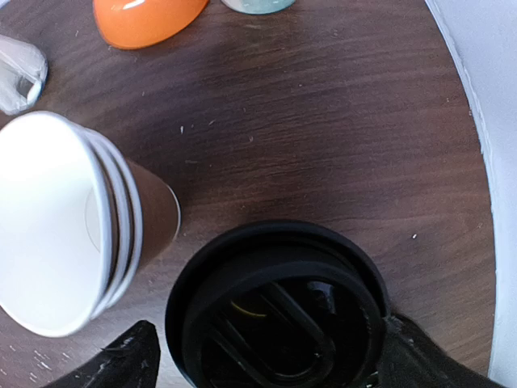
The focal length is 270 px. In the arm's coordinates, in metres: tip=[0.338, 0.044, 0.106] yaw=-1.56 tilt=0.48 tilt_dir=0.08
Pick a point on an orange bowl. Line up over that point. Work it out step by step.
Orange bowl: at (130, 24)
Going straight down, the gripper lands at: (271, 278)
Gap right in the picture ≈ -0.110 m
Gap up in the picture ≈ 0.201 m
Picture right, in the arm's axes = (cos(yaw), sin(yaw)) = (cos(-1.56), sin(-1.56)) = (0.011, -1.000)
Picture up, in the arm's axes = (-sin(yaw), cos(yaw)) = (1.000, 0.011)
Move = gap right × picture right + gap up × picture up = -0.110 × (0.011, -1.000) + 0.201 × (1.000, 0.011) = (0.200, 0.112) m
Target = tip + move = (0.338, 0.044) + (0.200, 0.112) = (0.538, 0.156) m
Length of the move = √(0.200² + 0.112²) = 0.229 m
Lined up to begin with (within 0.02 m)? 0.229 ≥ 0.02, so no
